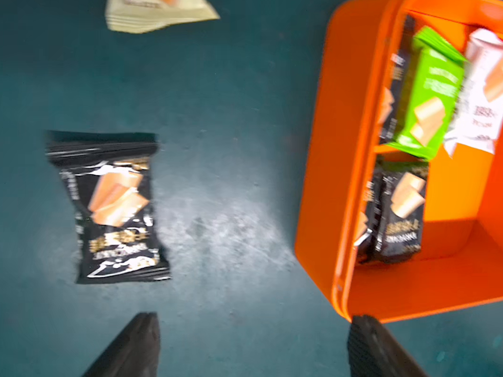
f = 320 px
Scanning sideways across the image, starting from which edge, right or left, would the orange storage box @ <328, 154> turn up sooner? Right.
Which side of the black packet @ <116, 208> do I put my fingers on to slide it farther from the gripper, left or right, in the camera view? Right.
